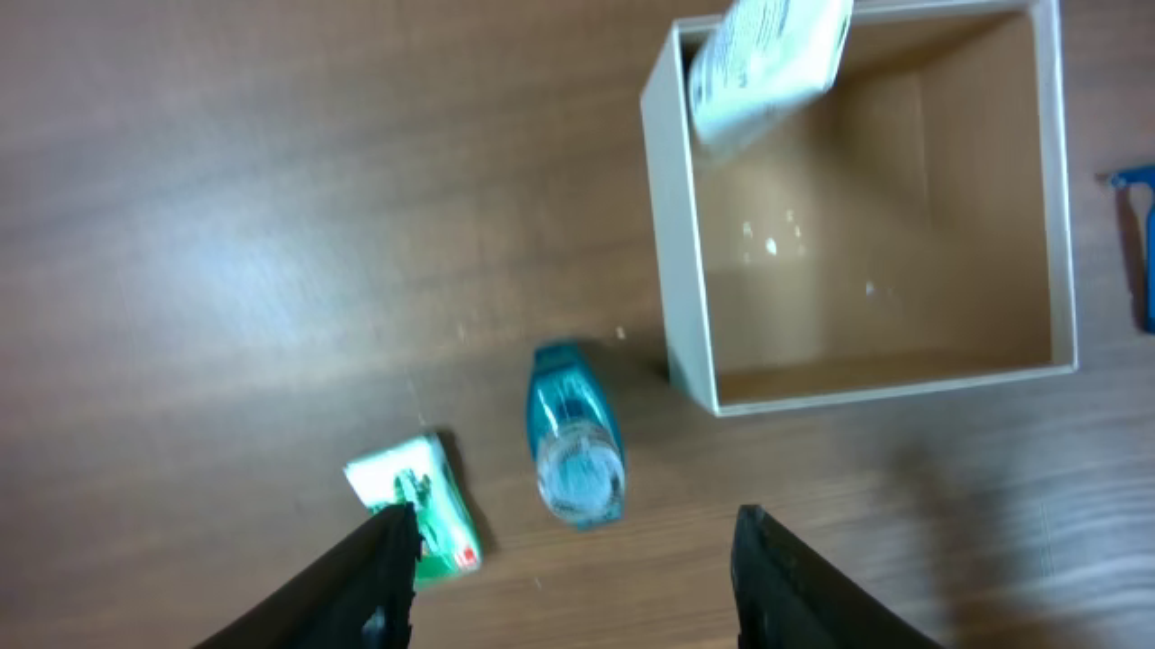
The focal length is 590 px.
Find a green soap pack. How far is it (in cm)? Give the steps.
Pixel: (403, 475)
Endpoints: (389, 450), (440, 579)
Span in pixels = √((440 - 389)² + (579 - 450)²) = 139 px
Physical span ≈ 8.6 cm
Depth = focal length · physical span / span in pixels = 590 · 8.6 / 139 = 36.5 cm
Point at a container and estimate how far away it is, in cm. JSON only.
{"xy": [863, 244], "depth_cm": 38.2}
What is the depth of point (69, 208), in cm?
36.9
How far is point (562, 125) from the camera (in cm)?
37.3
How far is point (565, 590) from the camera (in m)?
0.39
